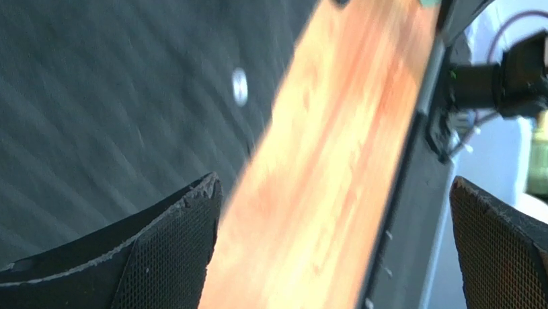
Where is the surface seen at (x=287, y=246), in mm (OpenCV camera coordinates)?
(11, 66, 321)

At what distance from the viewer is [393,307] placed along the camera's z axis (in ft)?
1.458

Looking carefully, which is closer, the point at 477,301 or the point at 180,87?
the point at 477,301

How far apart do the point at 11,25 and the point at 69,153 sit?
5.7cm

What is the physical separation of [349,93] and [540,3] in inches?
17.76

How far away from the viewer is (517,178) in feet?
2.902

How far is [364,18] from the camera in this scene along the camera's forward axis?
1.317 ft

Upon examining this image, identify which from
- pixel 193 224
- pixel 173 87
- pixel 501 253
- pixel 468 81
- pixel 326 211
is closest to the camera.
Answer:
pixel 501 253

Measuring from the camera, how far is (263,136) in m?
0.300

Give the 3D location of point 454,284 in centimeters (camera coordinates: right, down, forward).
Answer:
(25.0, 18.0, 58.1)

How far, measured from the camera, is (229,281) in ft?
0.918

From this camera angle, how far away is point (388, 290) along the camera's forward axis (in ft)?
1.438

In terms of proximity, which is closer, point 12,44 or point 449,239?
point 12,44

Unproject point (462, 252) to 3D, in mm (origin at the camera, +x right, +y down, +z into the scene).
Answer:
(58, 30, 129)

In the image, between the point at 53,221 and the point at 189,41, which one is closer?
the point at 53,221

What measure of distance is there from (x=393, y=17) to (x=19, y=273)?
43.9 cm

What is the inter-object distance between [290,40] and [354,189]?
0.148 metres

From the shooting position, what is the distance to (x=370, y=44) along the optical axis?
409 mm

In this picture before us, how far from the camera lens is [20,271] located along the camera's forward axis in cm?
7.7

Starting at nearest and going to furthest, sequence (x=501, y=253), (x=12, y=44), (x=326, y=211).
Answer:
(x=501, y=253), (x=12, y=44), (x=326, y=211)

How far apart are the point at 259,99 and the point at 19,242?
15.6cm

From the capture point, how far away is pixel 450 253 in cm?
57.2

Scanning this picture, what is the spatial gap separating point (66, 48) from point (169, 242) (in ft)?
0.437
